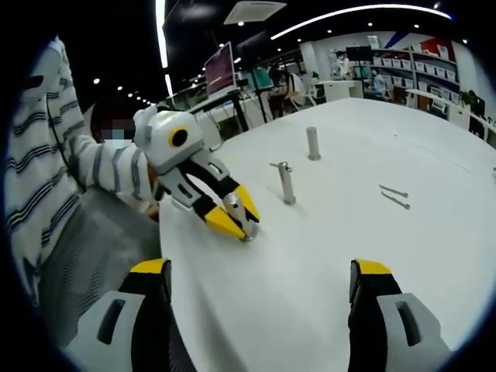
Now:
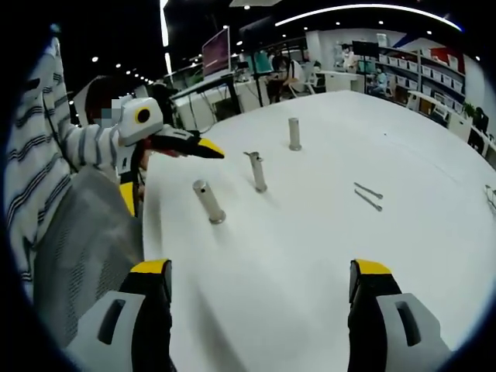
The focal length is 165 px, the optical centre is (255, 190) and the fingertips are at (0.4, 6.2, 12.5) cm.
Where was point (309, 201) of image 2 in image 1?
[340, 208]
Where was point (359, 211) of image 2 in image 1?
[389, 212]
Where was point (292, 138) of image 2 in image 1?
[311, 148]
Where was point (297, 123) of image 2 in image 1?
[315, 132]
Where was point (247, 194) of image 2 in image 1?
[277, 208]
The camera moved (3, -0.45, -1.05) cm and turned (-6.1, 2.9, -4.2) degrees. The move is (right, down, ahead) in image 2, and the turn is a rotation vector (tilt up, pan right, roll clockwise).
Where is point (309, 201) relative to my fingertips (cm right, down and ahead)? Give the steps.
Match in image 1: (340, 208)
Lens distortion: too large to triangulate
Depth ~ 21.9 cm
Right of the camera ~ 7.4 cm
Down from the camera ~ 1.5 cm
From the fingertips = (right, down, depth) - fingertips = (7.4, 1.5, 21.9) - (0.4, 6.2, 12.5) = (7.0, -4.7, 9.4) cm
If I closed now, would that point be between the fingertips? no
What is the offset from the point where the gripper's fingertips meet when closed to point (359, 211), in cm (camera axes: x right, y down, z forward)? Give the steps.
Match in image 1: (389, 212)
Lens distortion: too large to triangulate
Depth ~ 18.6 cm
Right of the camera ~ 13.6 cm
Down from the camera ~ 2.9 cm
From the fingertips = (right, down, depth) - fingertips = (13.6, 2.9, 18.6) - (0.4, 6.2, 12.5) = (13.2, -3.3, 6.1) cm
If I closed now, would that point be between the fingertips? no
